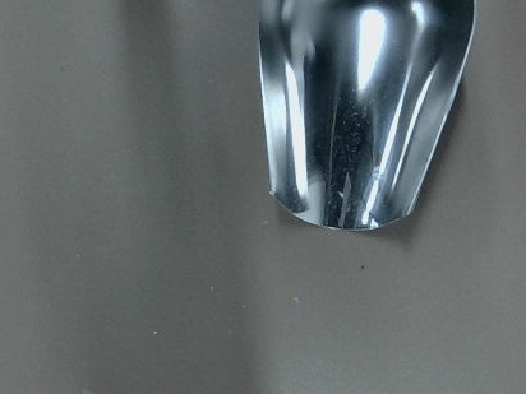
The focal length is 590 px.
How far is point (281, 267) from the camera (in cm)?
30.4
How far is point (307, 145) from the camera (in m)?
0.286
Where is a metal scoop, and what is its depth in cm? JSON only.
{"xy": [368, 9], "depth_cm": 27.8}
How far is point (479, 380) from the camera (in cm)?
30.1
